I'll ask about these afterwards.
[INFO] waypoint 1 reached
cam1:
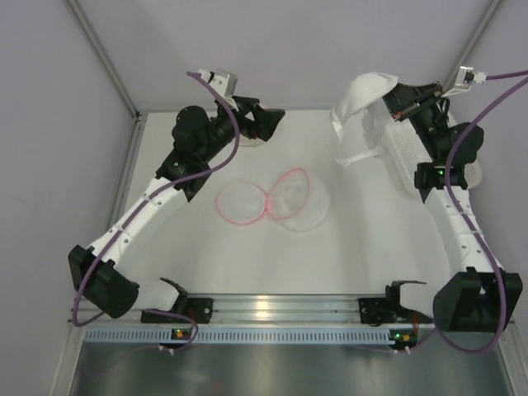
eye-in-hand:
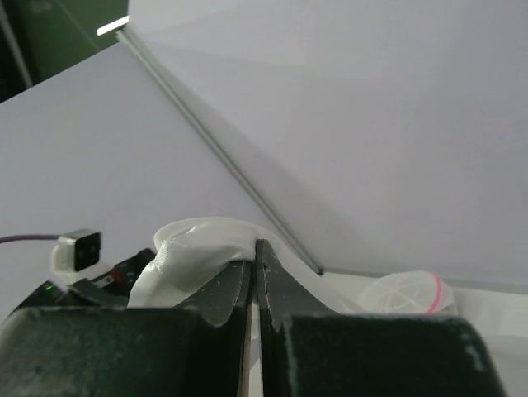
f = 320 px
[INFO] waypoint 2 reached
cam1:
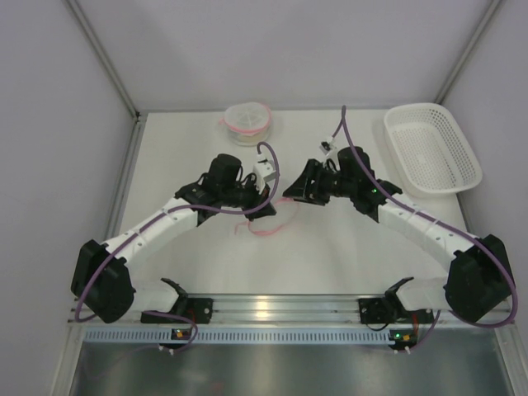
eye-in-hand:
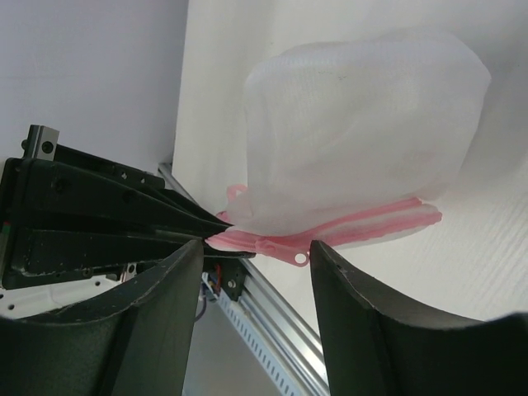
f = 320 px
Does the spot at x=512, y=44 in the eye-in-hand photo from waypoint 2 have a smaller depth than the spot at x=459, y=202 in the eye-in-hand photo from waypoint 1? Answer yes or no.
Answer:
yes
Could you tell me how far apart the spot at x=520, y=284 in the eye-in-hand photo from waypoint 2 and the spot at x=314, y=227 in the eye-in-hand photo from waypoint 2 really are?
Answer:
~15 centimetres
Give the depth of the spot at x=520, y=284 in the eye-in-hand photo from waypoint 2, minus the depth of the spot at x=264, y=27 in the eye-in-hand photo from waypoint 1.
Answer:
-37 centimetres
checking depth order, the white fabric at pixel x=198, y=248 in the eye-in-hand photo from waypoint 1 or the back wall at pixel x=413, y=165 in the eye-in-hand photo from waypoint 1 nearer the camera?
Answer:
the white fabric
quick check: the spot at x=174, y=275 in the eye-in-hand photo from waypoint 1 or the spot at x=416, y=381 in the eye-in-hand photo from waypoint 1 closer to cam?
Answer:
the spot at x=416, y=381 in the eye-in-hand photo from waypoint 1
